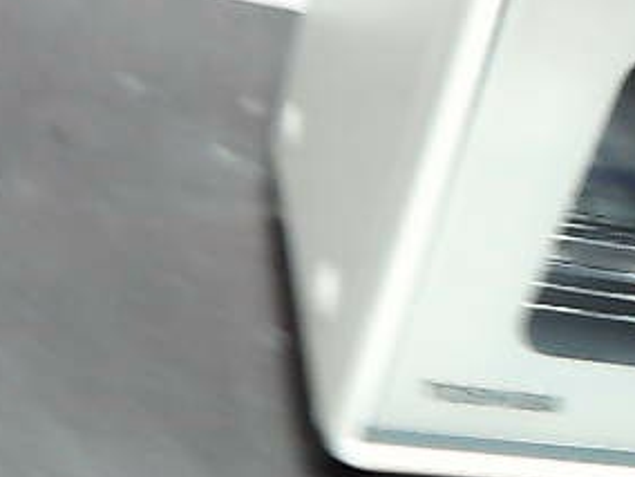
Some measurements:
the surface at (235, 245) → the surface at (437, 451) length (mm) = 171
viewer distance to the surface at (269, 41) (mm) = 655
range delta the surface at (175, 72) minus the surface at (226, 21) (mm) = -96
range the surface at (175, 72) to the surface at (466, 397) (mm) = 349
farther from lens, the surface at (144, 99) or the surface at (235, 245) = surface at (144, 99)
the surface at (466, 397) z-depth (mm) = 268
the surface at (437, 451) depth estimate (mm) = 273
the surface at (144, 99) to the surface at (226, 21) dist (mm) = 159
